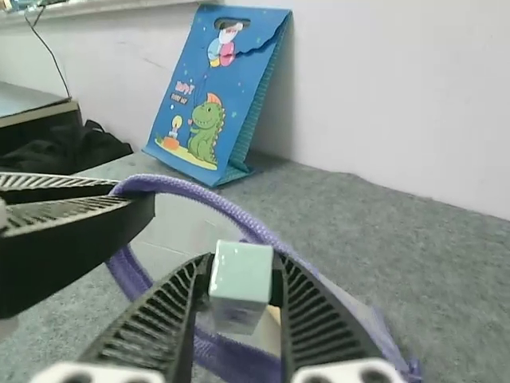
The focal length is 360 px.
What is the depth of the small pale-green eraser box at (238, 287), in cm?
11.4
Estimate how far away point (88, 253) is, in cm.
14.4
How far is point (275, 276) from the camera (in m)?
0.12
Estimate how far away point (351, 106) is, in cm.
48.6
